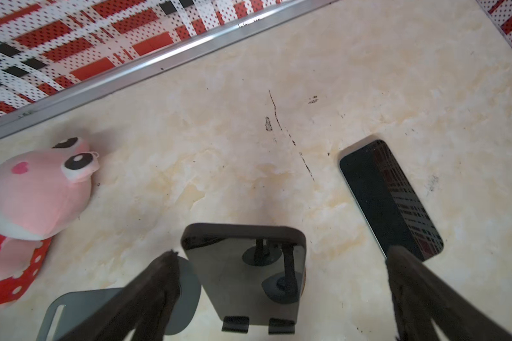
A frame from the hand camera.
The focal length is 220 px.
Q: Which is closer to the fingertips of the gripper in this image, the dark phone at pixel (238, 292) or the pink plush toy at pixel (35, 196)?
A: the dark phone
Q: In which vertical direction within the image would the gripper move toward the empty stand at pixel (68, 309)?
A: down
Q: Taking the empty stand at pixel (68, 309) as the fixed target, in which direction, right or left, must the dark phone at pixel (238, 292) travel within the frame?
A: left
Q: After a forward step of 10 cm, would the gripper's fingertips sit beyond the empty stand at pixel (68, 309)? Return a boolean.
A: true
